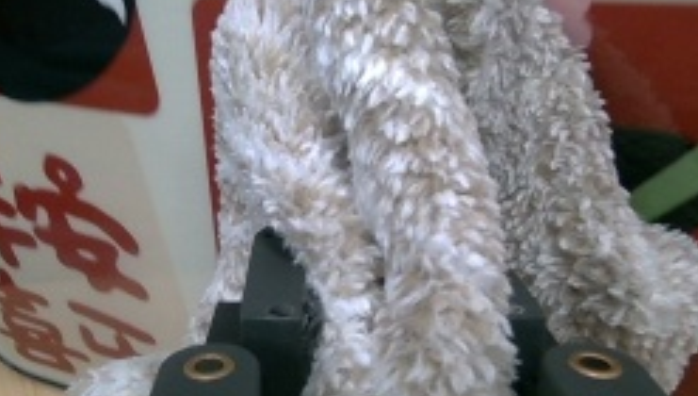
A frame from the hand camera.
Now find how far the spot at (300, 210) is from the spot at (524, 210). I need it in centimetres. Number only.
3.5
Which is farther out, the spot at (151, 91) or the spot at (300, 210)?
spot at (151, 91)
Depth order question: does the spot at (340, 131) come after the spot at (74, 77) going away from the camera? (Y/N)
N
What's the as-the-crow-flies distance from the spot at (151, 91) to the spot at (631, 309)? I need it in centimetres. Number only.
11.5
